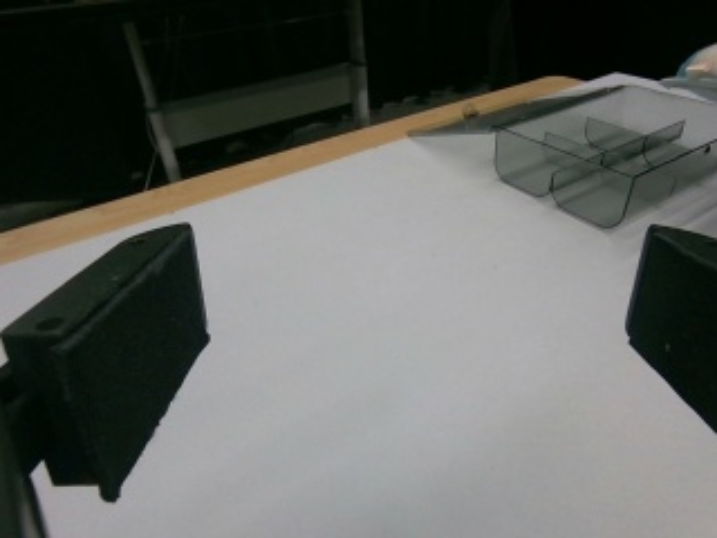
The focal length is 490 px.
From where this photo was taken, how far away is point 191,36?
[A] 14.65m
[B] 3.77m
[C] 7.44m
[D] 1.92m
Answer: [D]
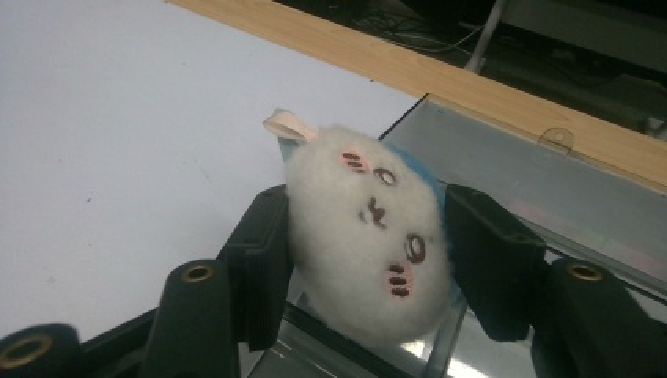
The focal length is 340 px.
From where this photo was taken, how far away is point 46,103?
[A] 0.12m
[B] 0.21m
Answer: [B]
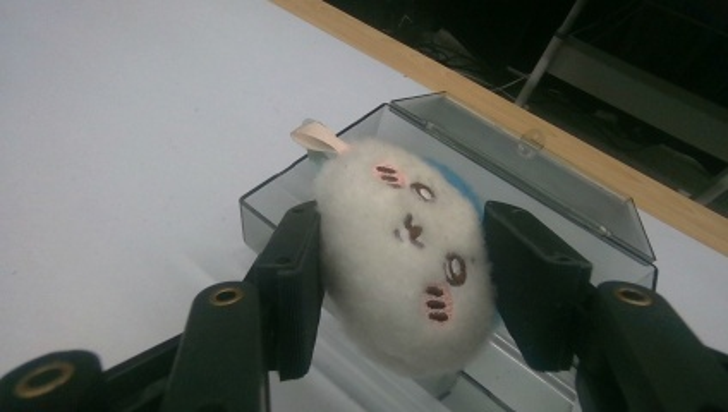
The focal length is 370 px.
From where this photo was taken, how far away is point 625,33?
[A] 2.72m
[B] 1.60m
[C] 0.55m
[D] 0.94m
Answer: [B]
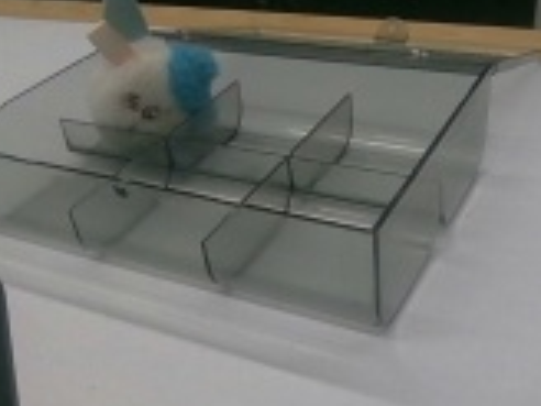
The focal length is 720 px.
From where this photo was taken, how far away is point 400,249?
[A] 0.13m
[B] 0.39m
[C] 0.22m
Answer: [C]
